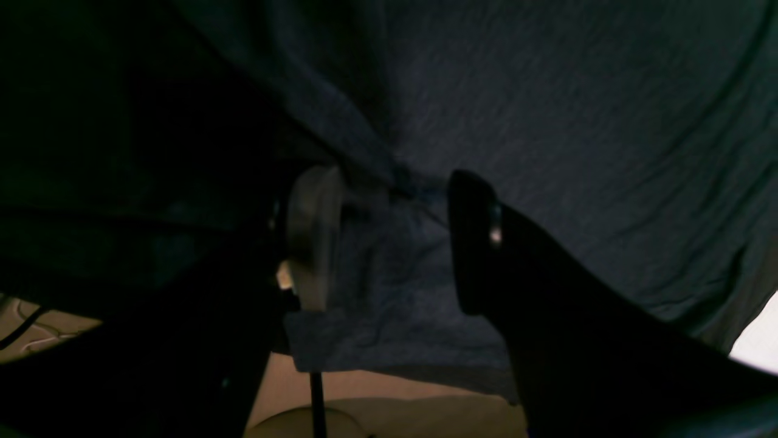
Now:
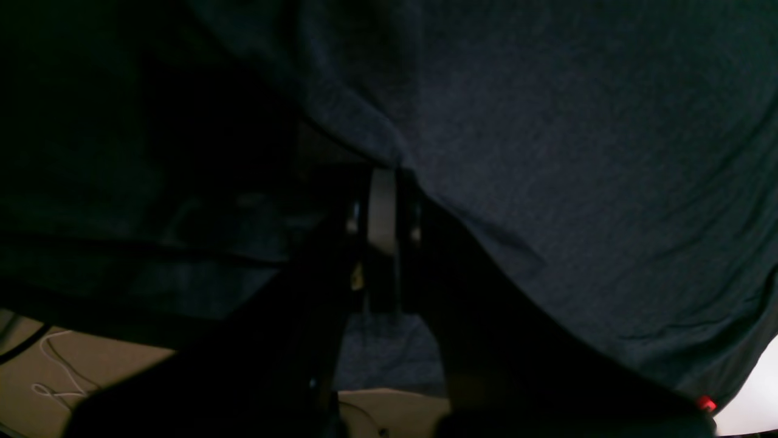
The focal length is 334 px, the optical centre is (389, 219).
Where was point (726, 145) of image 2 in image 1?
[678, 125]
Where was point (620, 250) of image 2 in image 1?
[584, 228]
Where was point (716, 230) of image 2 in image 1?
[674, 208]
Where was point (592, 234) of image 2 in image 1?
[556, 211]
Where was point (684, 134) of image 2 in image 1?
[637, 113]
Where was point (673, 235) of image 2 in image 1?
[633, 213]
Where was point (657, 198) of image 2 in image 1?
[616, 175]
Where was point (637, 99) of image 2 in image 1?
[592, 78]
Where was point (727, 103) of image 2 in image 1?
[677, 84]
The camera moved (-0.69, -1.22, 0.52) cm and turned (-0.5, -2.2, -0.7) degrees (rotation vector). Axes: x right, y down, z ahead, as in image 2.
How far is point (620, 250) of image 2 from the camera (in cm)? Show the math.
In image 1: (584, 228)
Lens distortion: small
Without the rotation = (584, 228) rotated by (0.5, 2.2, 0.7) degrees = (601, 228)
Parallax in y = 228 - 250 = -22 px
Pixels from centre = 228 - 219 = 9 px
Depth = (focal length · move down - pixels from centre · move ahead) / parallax = (334 · (-1.22) - 9 · 0.52) / (-22) = (-407.48 - 4.68) / (-22) = -412.16 / (-22) = 18.7 cm
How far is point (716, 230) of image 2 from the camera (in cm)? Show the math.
In image 1: (674, 208)
Lens distortion: small
Without the rotation = (674, 208) rotated by (0.5, 2.2, 0.7) degrees = (697, 208)
Parallax in y = 208 - 230 = -22 px
Pixels from centre = 208 - 219 = -11 px
Depth = (focal length · move down - pixels from centre · move ahead) / parallax = (334 · (-1.22) - (-11) · 0.52) / (-22) = (-407.48 - (-5.72)) / (-22) = -401.76 / (-22) = 18.3 cm
